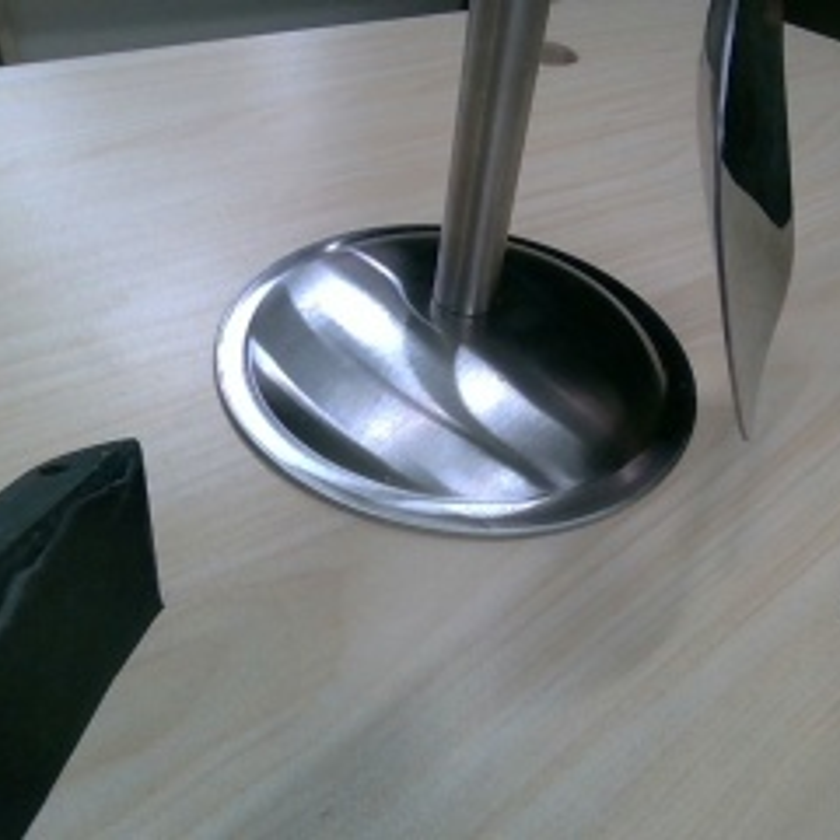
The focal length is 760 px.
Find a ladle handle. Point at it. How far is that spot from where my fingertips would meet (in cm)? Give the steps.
Where the fingertips would meet: at (492, 471), depth ~ 11.4 cm
Ladle handle: at (481, 229), depth ~ 20.3 cm
Ahead = object depth - fingertip depth = 20.3 - 11.4 = 8.9 cm
Right of the fingertips ~ 0.5 cm
Down from the fingertips ~ -5.9 cm
Distance = sqrt(ahead**2 + right**2 + down**2) = sqrt(8.9**2 + 0.5**2 + (-5.9)**2) = 10.7 cm
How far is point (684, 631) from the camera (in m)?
0.174
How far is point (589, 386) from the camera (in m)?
0.225
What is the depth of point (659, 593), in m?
0.181
